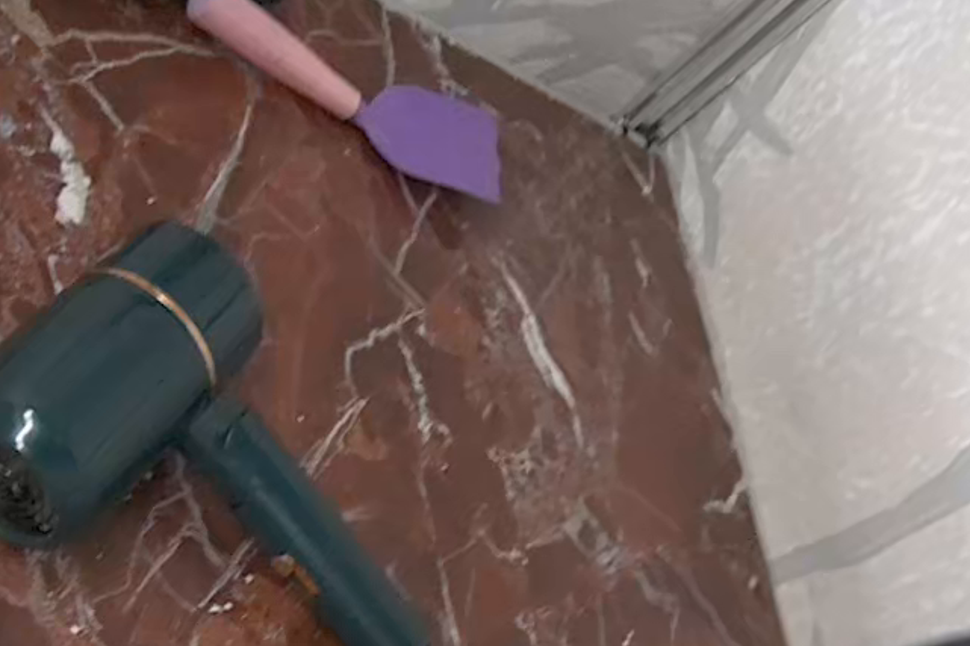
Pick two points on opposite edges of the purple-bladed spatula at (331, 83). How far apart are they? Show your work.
Actual size ≈ 19.5 cm
Edges: (188, 10), (500, 170)
Size in the image = √((500 - 188)² + (170 - 10)²) = 351 px
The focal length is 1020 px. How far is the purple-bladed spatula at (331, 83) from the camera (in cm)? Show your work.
Distance = focal length × actual size / size in the image = 1020 × 19.5 / 351 = 56.7 cm
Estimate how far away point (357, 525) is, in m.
0.482
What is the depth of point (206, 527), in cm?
42.8
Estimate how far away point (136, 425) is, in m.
0.367
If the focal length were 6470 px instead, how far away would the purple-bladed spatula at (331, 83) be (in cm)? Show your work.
Distance = focal length × actual size / size in the image = 6470 × 19.5 / 351 = 359.4 cm
